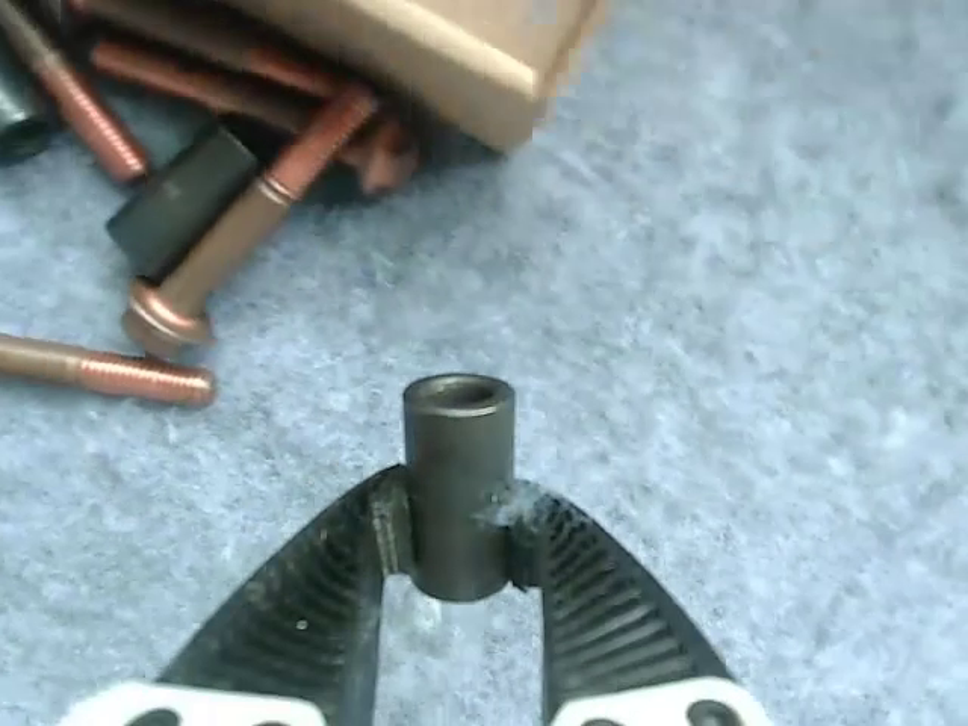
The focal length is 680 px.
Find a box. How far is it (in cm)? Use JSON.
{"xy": [486, 64], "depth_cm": 10.9}
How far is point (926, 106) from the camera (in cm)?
16.5
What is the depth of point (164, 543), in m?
0.169
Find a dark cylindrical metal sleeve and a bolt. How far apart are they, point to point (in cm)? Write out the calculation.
Dark cylindrical metal sleeve: at (459, 416), depth ≈ 10.3 cm
Bolt: at (109, 374), depth ≈ 15.6 cm
Gap across the image ≈ 8.3 cm
Depth gap = 15.6 - 10.3 = 5.3 cm
Straight-line distance = √(gap across the image² + depth gap²) = √(8.3² + 5.3²) = 9.8 cm
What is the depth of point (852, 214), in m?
0.167
